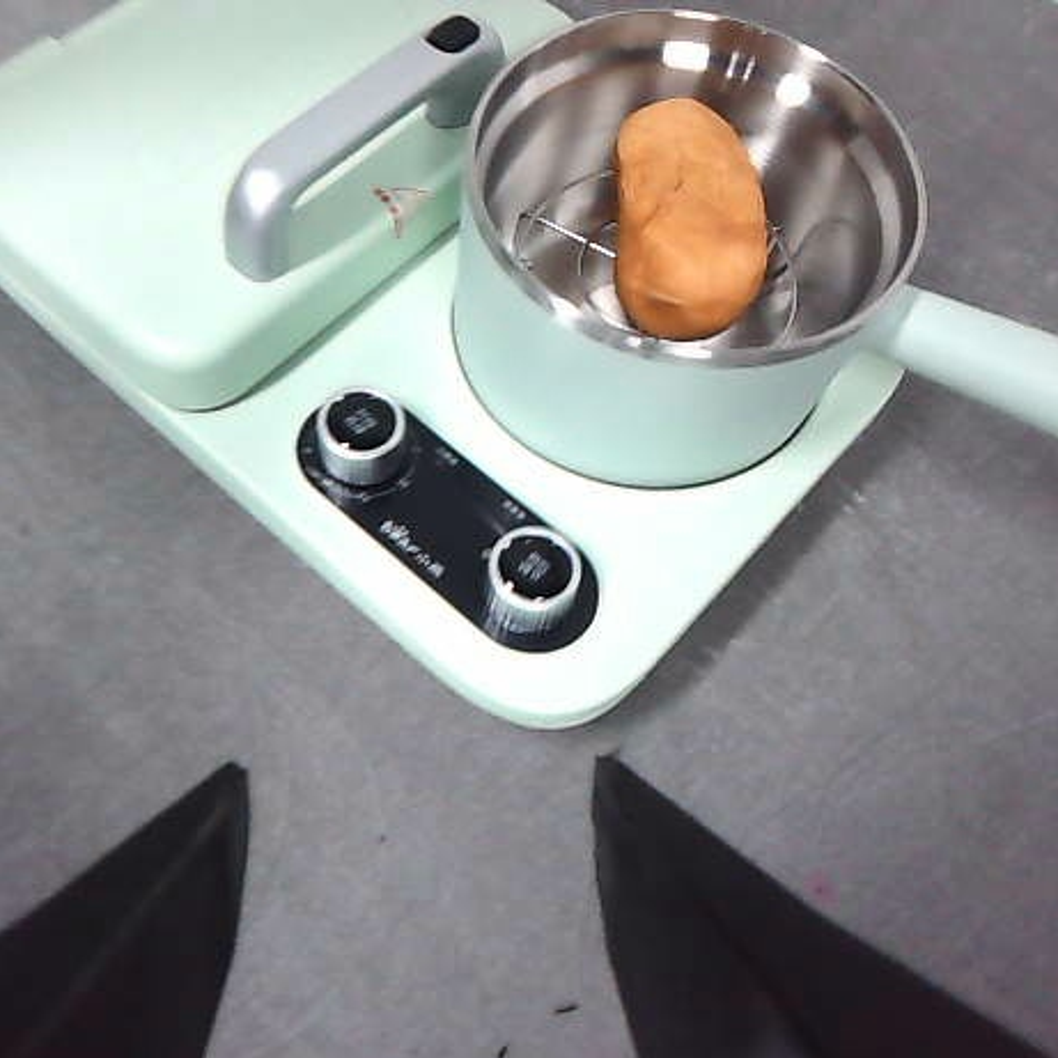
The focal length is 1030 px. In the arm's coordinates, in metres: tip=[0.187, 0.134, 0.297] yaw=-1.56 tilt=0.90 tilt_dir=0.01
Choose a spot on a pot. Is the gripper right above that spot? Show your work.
Pot: at (643, 370)
Where the gripper would land: (415, 1034)
Offset right in the image ≈ 0.072 m
Offset up in the image ≈ 0.181 m
Image right, in the arm's axes = (cos(yaw), sin(yaw)) = (cos(-1.56), sin(-1.56)) = (0.011, -1.000)
Image up, in the arm's axes = (-sin(yaw), cos(yaw)) = (1.000, 0.011)
Move = offset right × image right + offset up × image up = 0.072 × (0.011, -1.000) + 0.181 × (1.000, 0.011) = (0.182, -0.070) m
Goal = tip + move = (0.187, 0.134) + (0.182, -0.070) = (0.369, 0.064) m
Distance to move = √(0.182² + (-0.070)²) = 0.195 m
Lined up (within 0.02 m)? 0.195 ≥ 0.02, so no
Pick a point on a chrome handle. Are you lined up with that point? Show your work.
Chrome handle: at (331, 141)
Where the gripper would land: (415, 1034)
Offset right in the image ≈ -0.033 m
Offset up in the image ≈ 0.276 m
Image right, in the arm's axes = (cos(yaw), sin(yaw)) = (cos(-1.56), sin(-1.56)) = (0.011, -1.000)
Image up, in the arm's axes = (-sin(yaw), cos(yaw)) = (1.000, 0.011)
Move = offset right × image right + offset up × image up = -0.033 × (0.011, -1.000) + 0.276 × (1.000, 0.011) = (0.276, 0.036) m
Goal = tip + move = (0.187, 0.134) + (0.276, 0.036) = (0.463, 0.170) m
Distance to move = √(0.276² + 0.036²) = 0.278 m
Lined up (within 0.02 m)? 0.278 ≥ 0.02, so no
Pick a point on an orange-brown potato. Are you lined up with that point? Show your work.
Orange-brown potato: at (689, 212)
Where the gripper would land: (415, 1034)
Offset right in the image ≈ 0.089 m
Offset up in the image ≈ 0.234 m
Image right, in the arm's axes = (cos(yaw), sin(yaw)) = (cos(-1.56), sin(-1.56)) = (0.011, -1.000)
Image up, in the arm's axes = (-sin(yaw), cos(yaw)) = (1.000, 0.011)
Move = offset right × image right + offset up × image up = 0.089 × (0.011, -1.000) + 0.234 × (1.000, 0.011) = (0.235, -0.086) m
Goal = tip + move = (0.187, 0.134) + (0.235, -0.086) = (0.422, 0.048) m
Distance to move = √(0.235² + (-0.086)²) = 0.250 m
Lined up (within 0.02 m)? 0.250 ≥ 0.02, so no
